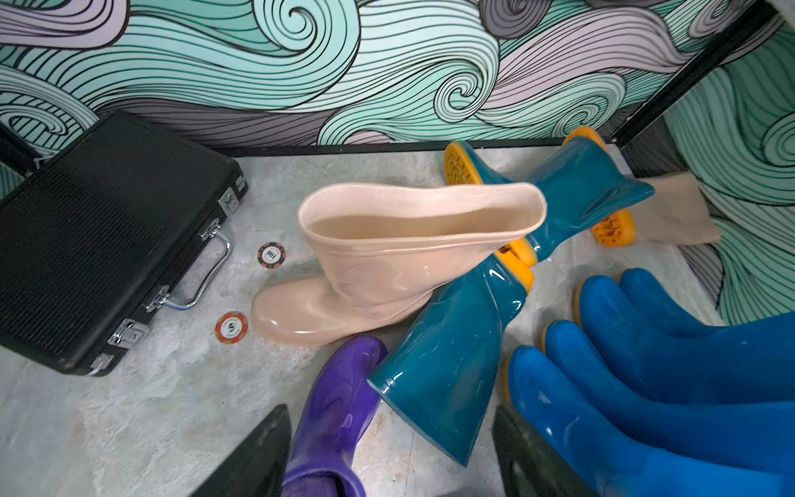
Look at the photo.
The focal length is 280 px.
how much do i slide the jaws over and up or down so they're lined up on the blue boot at x=622, y=466
Report lengths in centimeters. Return JSON. Use signs: + is right and up.
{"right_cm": 24.7, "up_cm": -23.7}
Euclidean distance, fingertips → the beige boot at x=357, y=221? Report lengths in centimeters. Return JSON.
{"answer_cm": 12.5}
What is the remaining forward travel for the fingers to reach the blue boot at x=622, y=466? Report lengths in centimeters. Return JSON.
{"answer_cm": 10.7}
